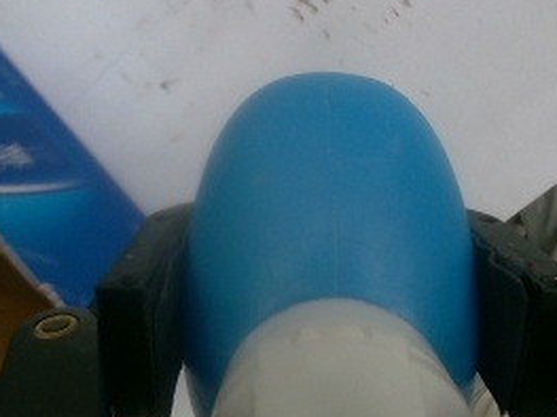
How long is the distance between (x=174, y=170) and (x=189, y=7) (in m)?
0.127

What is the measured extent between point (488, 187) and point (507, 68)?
0.091 meters

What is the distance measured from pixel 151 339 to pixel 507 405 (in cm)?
6.1

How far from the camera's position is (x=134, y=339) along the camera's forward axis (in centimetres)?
7.3

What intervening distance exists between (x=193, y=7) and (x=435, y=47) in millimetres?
187

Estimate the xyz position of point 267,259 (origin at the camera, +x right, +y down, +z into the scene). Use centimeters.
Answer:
(-0.2, 0.9, 7.8)

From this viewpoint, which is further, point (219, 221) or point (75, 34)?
point (75, 34)

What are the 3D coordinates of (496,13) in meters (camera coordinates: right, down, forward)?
(0.162, -0.145, 0.341)

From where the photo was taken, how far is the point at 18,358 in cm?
6.2

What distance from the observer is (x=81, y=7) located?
0.355 m

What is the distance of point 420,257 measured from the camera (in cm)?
8.1

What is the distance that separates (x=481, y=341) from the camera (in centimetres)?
8.8

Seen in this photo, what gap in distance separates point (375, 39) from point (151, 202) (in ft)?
0.723

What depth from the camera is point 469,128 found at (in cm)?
35.8

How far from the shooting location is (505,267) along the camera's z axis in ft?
0.265

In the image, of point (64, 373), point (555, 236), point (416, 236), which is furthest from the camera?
point (555, 236)

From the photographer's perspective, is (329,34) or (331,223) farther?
(329,34)

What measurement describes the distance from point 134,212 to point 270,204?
0.309m

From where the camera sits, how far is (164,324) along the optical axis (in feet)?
0.260

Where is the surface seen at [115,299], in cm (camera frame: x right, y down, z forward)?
(-2.6, 1.4, 7.2)

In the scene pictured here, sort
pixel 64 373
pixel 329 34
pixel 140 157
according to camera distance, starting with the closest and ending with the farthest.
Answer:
pixel 64 373 < pixel 329 34 < pixel 140 157

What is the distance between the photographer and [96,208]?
0.323 meters

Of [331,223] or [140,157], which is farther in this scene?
[140,157]
